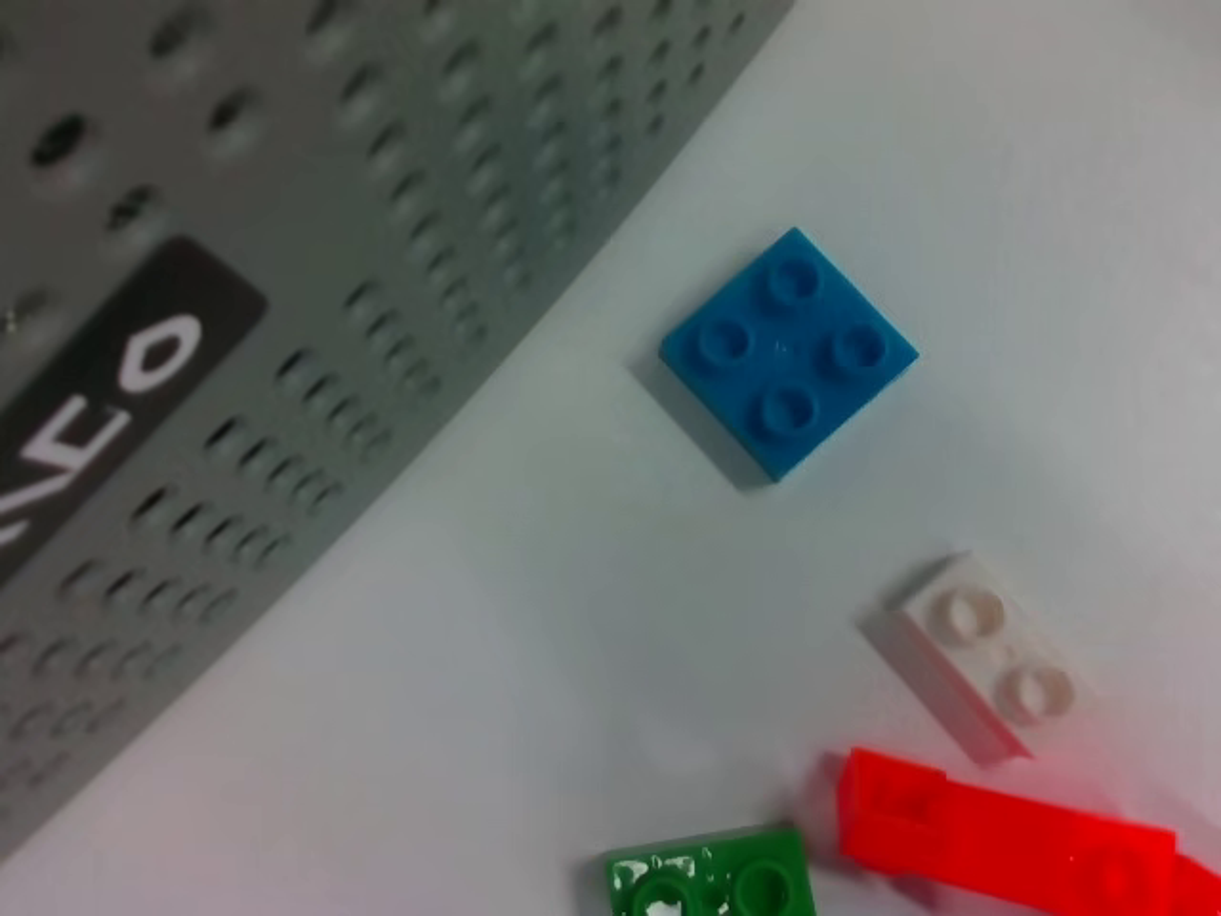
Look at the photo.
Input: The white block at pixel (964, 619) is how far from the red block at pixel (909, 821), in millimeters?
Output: It's about 33 millimeters.
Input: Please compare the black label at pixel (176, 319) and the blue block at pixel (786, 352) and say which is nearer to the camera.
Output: The black label, by the look of it.
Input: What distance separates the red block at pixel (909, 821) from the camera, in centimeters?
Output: 18.0 centimeters, roughly.
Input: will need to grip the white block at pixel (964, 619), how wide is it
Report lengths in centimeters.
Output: I'd estimate 1.5 centimeters.
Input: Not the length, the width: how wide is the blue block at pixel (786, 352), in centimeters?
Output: 3.2 centimeters wide.
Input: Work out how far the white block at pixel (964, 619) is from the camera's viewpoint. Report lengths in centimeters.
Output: Estimated at 18.8 centimeters.
